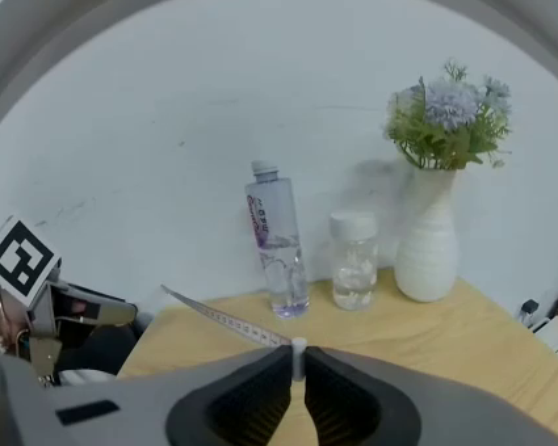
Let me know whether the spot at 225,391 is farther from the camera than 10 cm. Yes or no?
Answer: no
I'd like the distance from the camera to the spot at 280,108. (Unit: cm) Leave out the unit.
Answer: 30.5
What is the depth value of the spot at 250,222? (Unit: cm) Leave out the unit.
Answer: 34.4
